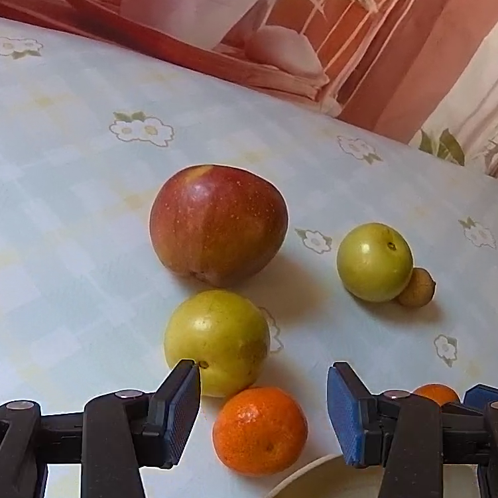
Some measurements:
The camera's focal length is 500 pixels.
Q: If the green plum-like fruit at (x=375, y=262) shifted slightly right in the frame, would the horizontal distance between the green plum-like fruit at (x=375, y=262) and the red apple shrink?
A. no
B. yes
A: A
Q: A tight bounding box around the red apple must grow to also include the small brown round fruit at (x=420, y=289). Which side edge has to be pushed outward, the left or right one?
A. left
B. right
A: B
